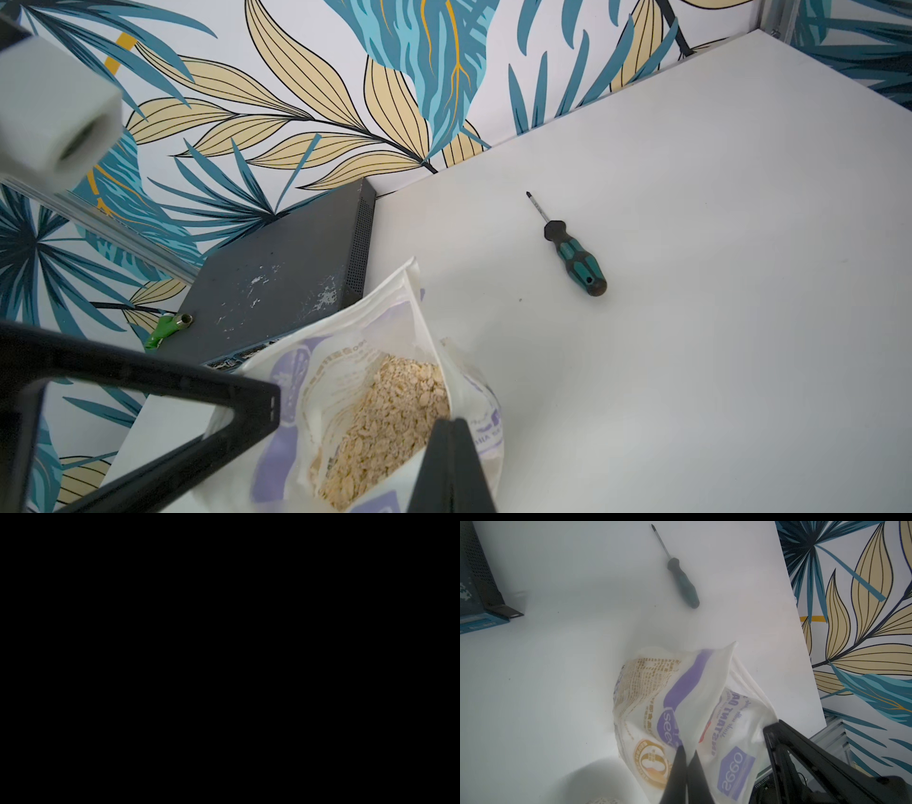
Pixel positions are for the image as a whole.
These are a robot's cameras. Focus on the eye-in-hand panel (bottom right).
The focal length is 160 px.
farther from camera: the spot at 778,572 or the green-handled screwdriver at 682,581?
The spot at 778,572.
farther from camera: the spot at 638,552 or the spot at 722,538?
The spot at 722,538.
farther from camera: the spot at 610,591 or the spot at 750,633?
The spot at 750,633.
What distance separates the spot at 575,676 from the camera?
0.277m.
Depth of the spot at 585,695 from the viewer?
0.280m.
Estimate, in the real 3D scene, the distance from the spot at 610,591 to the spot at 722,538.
0.286m.
